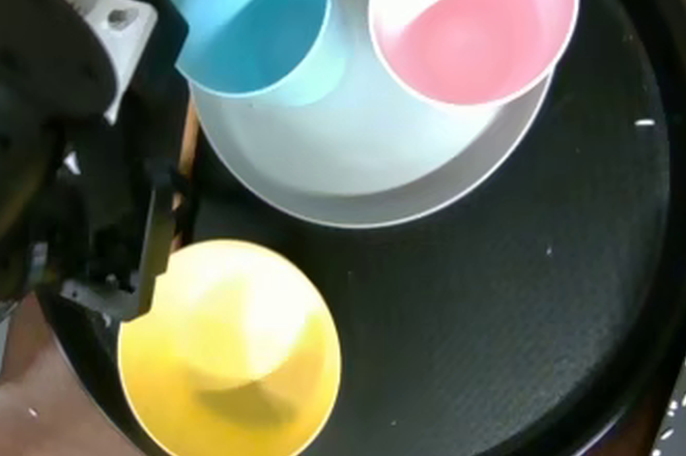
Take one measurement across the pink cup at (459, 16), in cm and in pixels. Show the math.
True size ≈ 7.9 cm
Edge pixels: (369, 16), (575, 16)
Size in the image = 575 - 369 = 206 px
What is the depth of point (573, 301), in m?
0.338
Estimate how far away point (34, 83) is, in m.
0.152
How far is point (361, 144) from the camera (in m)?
0.360
